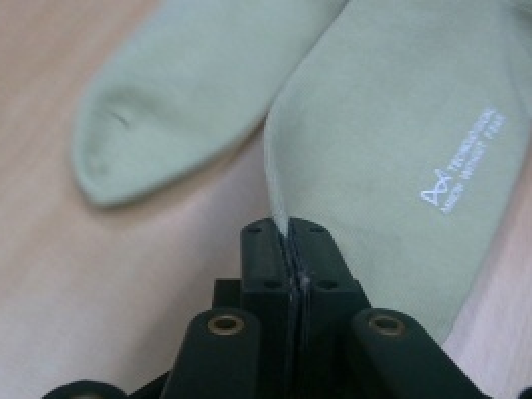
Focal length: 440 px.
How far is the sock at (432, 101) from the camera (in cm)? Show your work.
Physical size ≈ 8.5 cm
Endpoints: (327, 34), (522, 160)
Size in the image = sqrt((522 - 327)^2 + (160 - 34)^2) = 232 px
Distance from the camera = focal length * physical size / size in the image = 440 * 8.5 / 232 = 16.1 cm
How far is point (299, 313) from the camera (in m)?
0.08
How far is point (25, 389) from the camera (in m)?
0.14
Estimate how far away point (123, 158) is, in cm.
17.7
